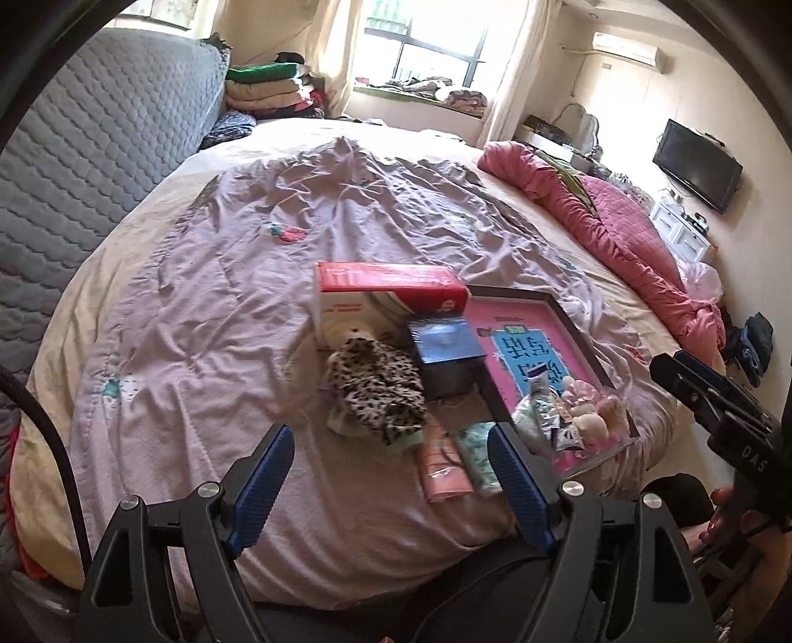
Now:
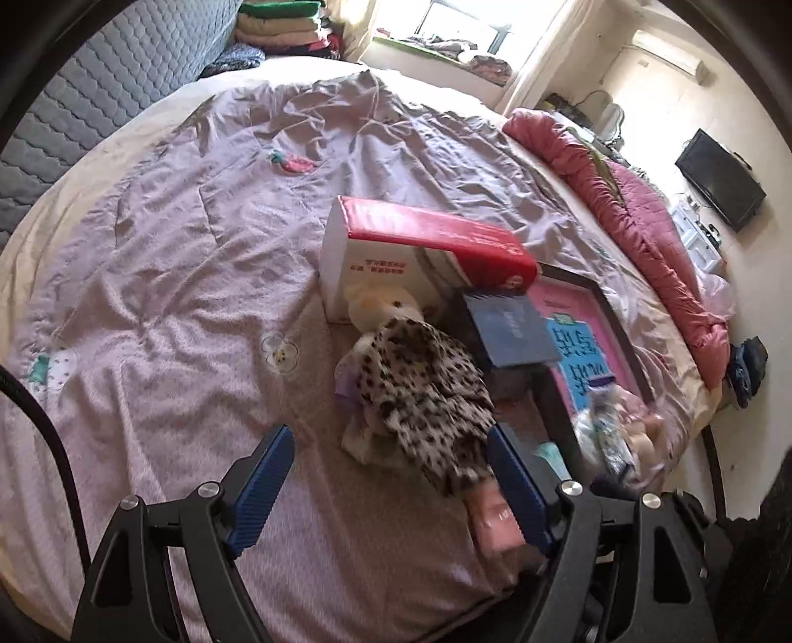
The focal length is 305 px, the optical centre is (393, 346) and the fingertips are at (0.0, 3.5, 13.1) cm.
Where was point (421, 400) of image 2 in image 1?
[366, 383]
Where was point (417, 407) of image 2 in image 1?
[364, 388]
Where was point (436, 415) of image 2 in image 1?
[375, 391]
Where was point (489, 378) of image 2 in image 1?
[427, 374]
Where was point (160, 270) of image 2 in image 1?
[199, 321]
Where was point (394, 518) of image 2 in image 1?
[362, 470]
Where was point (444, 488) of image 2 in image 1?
[383, 439]
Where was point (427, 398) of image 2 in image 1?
[369, 382]
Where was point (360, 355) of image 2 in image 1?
[331, 362]
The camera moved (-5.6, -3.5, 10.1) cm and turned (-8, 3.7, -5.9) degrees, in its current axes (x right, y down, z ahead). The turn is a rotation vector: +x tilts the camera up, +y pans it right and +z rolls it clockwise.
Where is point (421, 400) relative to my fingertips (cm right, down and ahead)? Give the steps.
Match in image 1: (366, 383)
Lens distortion: small
Without the rotation = (366, 383) rotated by (8, -3.7, 5.9) degrees = (345, 336)
Shift in x = 345 - 421 = -76 px
Pixels from centre = 345 - 393 = -48 px
Depth = (focal length · move right - pixels from centre · move ahead) / shift = (305 · (-5.6) - (-48) · 10.1) / (-76) = (-1708 - (-484.8)) / (-76) = -1223.2 / (-76) = 16.1 cm
Right of the camera = (x - centre x) · depth / focal length = (421 - 393) · 16.1 / 305 = 1.5 cm
Down from the camera = (y - centre y) · depth / focal length = (400 - 346) · 16.1 / 305 = 2.9 cm
From the fingertips = (right, down, depth) - fingertips = (1.5, 2.9, 16.1) - (0.0, 3.5, 13.1) = (1.5, -0.6, 3.0) cm
Between the fingers? no
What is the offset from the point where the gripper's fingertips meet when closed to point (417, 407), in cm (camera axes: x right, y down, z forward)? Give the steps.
Match in image 1: (364, 388)
Lens distortion: small
Without the rotation = (364, 388) rotated by (8, -3.7, 5.9) degrees = (342, 341)
Shift in x = 342 - 417 = -75 px
Pixels from centre = 342 - 393 = -51 px
Depth = (focal length · move right - pixels from centre · move ahead) / shift = (305 · (-5.6) - (-51) · 10.1) / (-75) = (-1708 - (-515.1)) / (-75) = -1192.9 / (-75) = 15.9 cm
Right of the camera = (x - centre x) · depth / focal length = (417 - 393) · 15.9 / 305 = 1.3 cm
Down from the camera = (y - centre y) · depth / focal length = (407 - 346) · 15.9 / 305 = 3.2 cm
From the fingertips = (right, down, depth) - fingertips = (1.3, 3.2, 15.9) - (0.0, 3.5, 13.1) = (1.3, -0.3, 2.8) cm
Between the fingers? no
